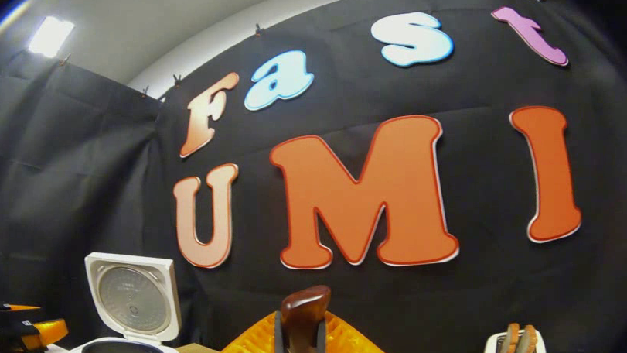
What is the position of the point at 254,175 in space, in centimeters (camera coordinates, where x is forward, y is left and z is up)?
(55.7, 13.4, 0.4)

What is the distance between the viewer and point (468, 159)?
38.3 centimetres

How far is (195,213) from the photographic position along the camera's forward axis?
24.61 inches

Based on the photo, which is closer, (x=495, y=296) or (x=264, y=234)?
(x=495, y=296)

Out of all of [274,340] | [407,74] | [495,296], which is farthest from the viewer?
[407,74]

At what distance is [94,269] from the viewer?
0.288 metres

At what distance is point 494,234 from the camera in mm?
337

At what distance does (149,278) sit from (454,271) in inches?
20.85

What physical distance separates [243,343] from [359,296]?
14.52 inches

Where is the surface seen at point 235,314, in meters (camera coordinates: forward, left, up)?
(0.498, 0.189, -0.382)

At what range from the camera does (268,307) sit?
455mm

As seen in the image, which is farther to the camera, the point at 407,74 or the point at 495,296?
the point at 407,74

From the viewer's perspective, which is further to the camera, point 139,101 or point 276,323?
point 139,101

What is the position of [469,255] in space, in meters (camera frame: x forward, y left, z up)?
(0.347, -0.275, -0.145)

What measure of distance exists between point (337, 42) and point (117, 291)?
83.1 cm

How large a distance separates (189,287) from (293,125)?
2.076 feet

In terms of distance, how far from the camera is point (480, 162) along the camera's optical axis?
37.3 cm

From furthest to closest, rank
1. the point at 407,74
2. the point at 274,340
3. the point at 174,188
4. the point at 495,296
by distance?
1. the point at 174,188
2. the point at 407,74
3. the point at 495,296
4. the point at 274,340

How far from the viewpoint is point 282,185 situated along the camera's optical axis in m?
0.517

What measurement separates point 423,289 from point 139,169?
1015 mm

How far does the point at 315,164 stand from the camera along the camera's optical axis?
0.493 meters

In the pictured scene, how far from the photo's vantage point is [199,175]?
2.179 feet

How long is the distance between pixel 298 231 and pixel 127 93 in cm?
82.8
